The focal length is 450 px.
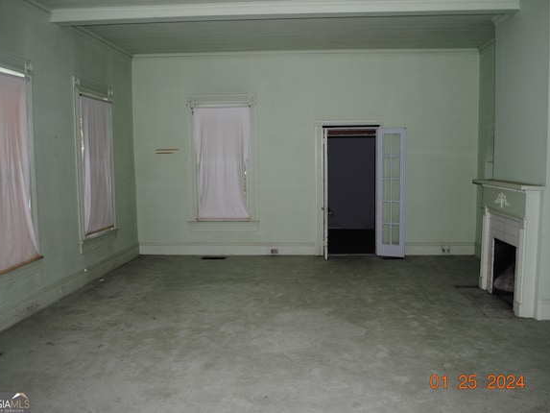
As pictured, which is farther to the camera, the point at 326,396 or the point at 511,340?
the point at 511,340

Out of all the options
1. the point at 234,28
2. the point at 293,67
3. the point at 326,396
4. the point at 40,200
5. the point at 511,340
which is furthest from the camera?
the point at 293,67

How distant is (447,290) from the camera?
17.9 ft

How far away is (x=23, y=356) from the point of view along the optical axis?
12.1 feet

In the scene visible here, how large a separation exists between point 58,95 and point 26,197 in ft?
4.46

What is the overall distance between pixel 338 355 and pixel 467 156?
195 inches

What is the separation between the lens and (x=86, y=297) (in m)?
5.32

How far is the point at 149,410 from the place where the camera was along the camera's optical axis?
290 centimetres

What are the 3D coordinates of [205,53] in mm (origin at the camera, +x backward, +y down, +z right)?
(-7320, -2487, -1122)

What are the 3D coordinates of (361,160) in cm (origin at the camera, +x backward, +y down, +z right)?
(-1062, -108, 204)

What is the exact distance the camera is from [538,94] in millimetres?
4410

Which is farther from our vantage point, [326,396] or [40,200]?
[40,200]

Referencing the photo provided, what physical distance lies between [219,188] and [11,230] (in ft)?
11.8

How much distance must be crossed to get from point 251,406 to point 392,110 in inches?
223

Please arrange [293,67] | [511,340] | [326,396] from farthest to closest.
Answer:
[293,67] → [511,340] → [326,396]

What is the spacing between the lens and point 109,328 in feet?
14.2

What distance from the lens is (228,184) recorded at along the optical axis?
7.51m

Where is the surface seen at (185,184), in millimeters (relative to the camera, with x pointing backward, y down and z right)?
(-7583, -363, -1501)

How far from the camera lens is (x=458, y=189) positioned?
7412 millimetres

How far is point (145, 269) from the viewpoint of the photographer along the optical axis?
6.68 m

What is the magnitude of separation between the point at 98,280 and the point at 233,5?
3.90m

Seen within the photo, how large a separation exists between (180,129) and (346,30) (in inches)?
122
